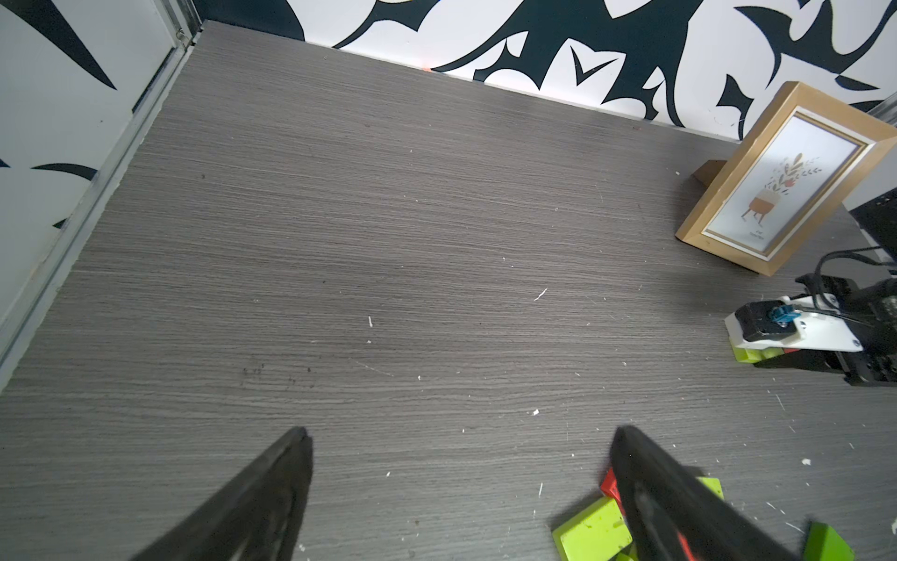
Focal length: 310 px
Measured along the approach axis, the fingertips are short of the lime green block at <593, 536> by 71 mm.
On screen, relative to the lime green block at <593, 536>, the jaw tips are higher.
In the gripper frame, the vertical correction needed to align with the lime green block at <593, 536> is 203 mm down.
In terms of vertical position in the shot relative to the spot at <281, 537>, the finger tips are further up.
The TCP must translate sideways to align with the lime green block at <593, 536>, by 109 mm to the right.
